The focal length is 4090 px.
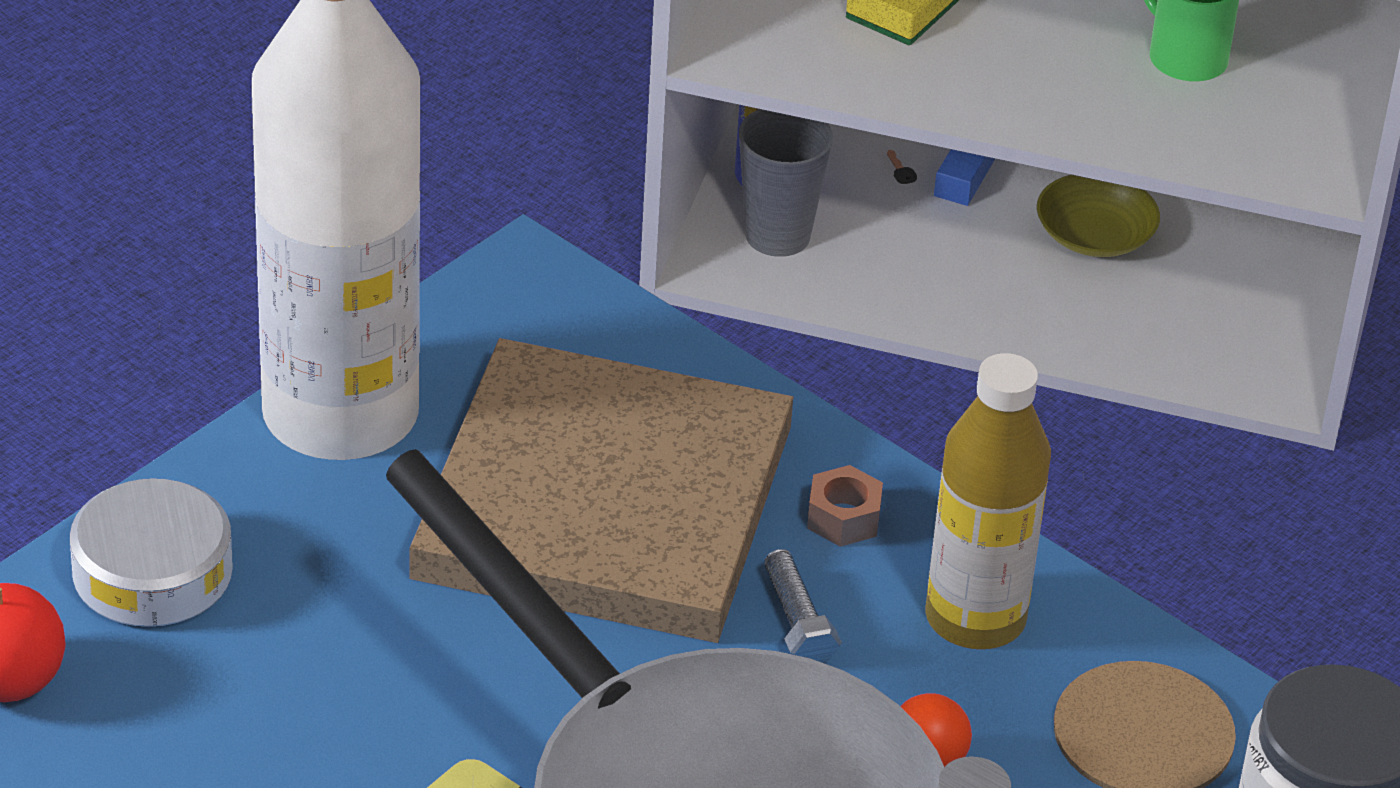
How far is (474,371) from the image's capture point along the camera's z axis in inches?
91.78

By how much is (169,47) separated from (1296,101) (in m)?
1.06

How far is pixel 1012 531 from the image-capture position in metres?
2.13

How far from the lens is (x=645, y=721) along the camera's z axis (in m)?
2.03

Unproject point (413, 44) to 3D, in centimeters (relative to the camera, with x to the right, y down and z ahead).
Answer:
(-26.6, -32.5, 380.8)

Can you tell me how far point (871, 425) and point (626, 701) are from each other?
1456mm

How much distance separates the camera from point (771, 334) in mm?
3531

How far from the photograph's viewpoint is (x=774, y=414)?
89.74 inches

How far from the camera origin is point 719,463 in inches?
88.50

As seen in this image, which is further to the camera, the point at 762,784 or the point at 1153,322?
the point at 1153,322

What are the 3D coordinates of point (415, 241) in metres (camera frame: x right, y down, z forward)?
(-0.153, -0.082, 2.207)

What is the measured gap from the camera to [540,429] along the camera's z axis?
226.1 centimetres

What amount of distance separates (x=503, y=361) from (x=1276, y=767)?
1.841 feet

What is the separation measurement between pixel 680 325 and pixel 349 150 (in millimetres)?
310

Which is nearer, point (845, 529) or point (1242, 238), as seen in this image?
point (845, 529)

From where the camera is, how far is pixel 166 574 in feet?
7.05

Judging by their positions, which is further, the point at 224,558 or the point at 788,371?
the point at 788,371
